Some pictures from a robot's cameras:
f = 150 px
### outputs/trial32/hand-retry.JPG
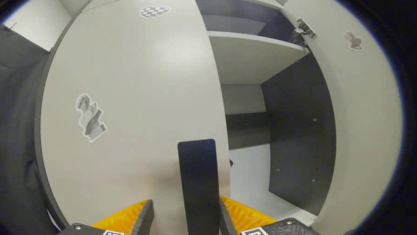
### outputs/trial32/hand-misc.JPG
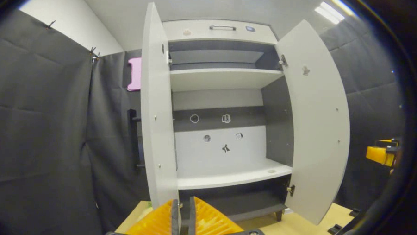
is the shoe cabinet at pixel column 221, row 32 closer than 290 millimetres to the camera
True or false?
false
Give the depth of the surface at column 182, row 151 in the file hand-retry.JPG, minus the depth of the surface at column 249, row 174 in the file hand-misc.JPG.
-489 millimetres
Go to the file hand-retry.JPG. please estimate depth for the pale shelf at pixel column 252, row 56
309 millimetres
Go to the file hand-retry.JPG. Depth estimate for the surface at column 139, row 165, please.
133 millimetres
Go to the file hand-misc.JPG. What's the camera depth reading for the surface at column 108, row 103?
822 millimetres
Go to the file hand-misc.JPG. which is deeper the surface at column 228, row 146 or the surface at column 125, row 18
the surface at column 125, row 18
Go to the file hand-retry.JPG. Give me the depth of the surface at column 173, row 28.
173 millimetres
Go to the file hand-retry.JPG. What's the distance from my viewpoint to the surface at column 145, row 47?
159 millimetres
